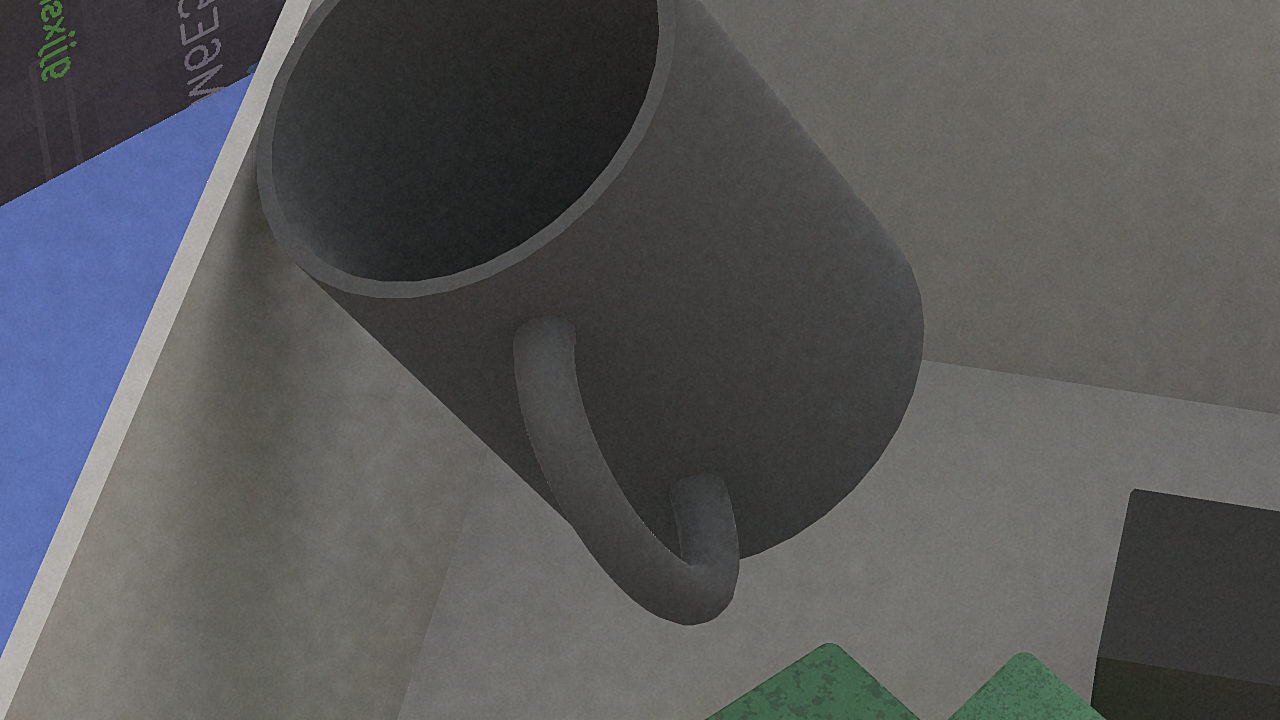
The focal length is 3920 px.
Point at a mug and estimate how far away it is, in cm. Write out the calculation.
Position in the image: (626, 303)
Edge pixels: (437, 396), (759, 74)
Span in pixels = √((759 - 437)² + (396 - 74)²) = 455 px
Physical span ≈ 7.7 cm
Depth = focal length × physical span / span in pixels = 3920 × 7.7 / 455 = 66.3 cm
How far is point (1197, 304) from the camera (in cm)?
89.1
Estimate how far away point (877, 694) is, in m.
0.809
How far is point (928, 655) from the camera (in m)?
0.860
